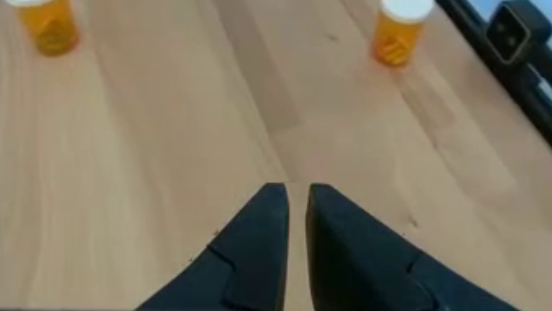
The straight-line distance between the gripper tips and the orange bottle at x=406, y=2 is 39.2 centimeters.
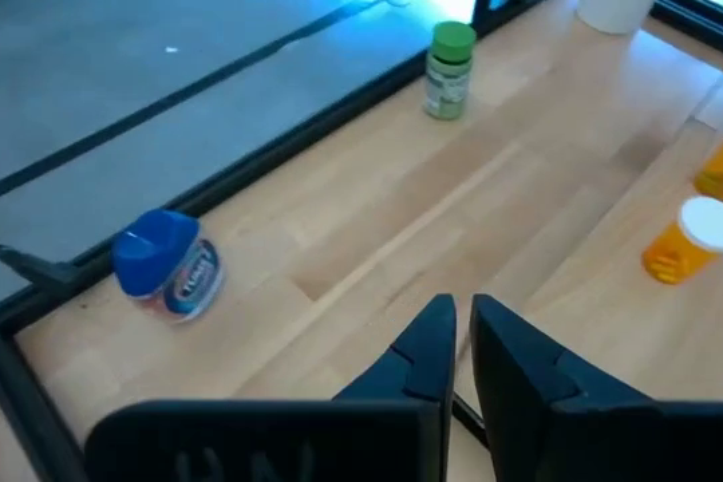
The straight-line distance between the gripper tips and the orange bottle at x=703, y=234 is 27.7 centimeters.
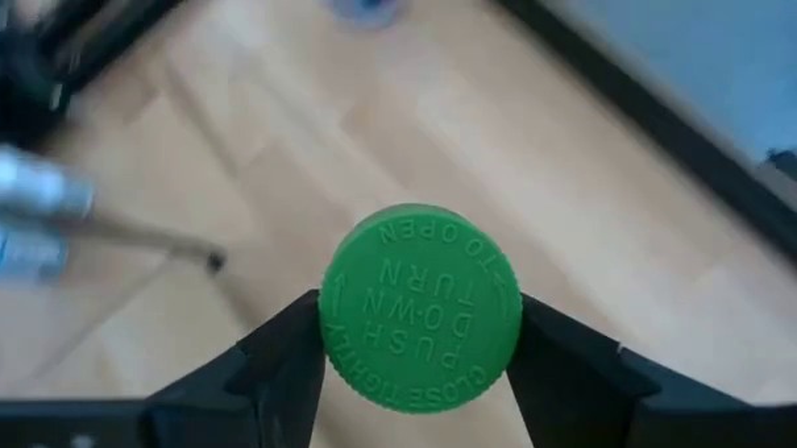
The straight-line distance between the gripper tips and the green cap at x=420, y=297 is 1.8 centimeters.
